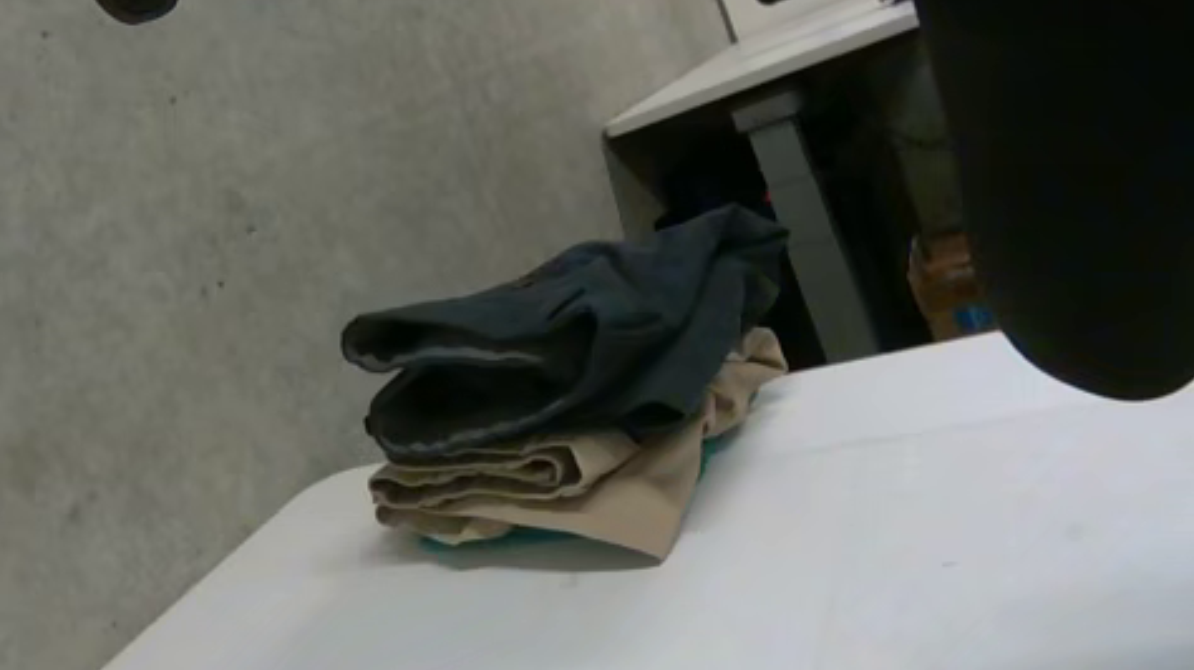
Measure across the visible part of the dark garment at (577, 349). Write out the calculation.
True span ~ 26.3 cm
Opposite edges: (375, 402), (775, 298)
Span in pixels = sqrt((775 - 375)**2 + (402 - 298)**2) = 413 px
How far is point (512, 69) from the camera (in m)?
1.543
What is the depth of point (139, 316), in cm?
83.4
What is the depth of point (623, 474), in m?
0.564
